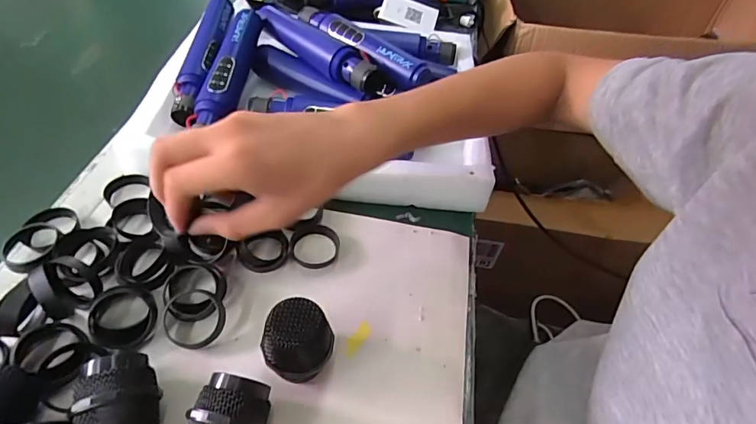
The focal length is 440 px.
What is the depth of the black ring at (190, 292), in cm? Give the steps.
Endpoints: (162, 319), (226, 319)
Real span ≈ 4.8 cm
Span in pixels = 226 - 162 = 64 px
Distance = focal length × real span / span in pixels = 440 × 4.8 / 64 = 33.0 cm
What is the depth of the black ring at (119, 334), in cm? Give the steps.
Endpoints: (88, 317), (157, 317)
Real span ≈ 5.2 cm
Span in pixels = 157 - 88 = 69 px
Distance = focal length × real span / span in pixels = 440 × 5.2 / 69 = 33.2 cm
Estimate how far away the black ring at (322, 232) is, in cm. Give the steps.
Endpoints: (289, 246), (339, 246)
Real span ≈ 4.5 cm
Span in pixels = 339 - 289 = 50 px
Distance = focal length × real span / span in pixels = 440 × 4.5 / 50 = 39.6 cm
